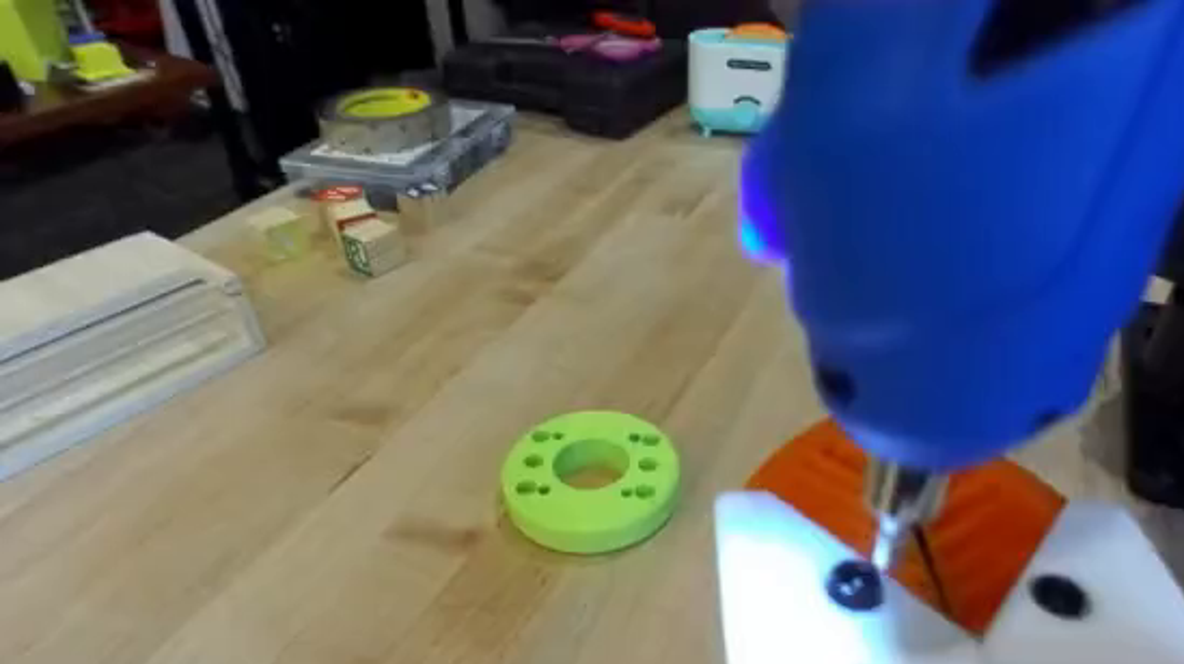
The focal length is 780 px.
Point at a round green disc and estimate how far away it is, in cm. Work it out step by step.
Location: (592, 466)
Edges: (501, 482), (678, 482)
Apparent size = 678 − 501 = 177 px
Real size ≈ 8.6 cm
Depth = focal length × real size / apparent size = 780 × 8.6 / 177 = 37.9 cm
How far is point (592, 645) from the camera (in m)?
0.331
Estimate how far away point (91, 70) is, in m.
1.291
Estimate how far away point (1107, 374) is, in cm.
48.8
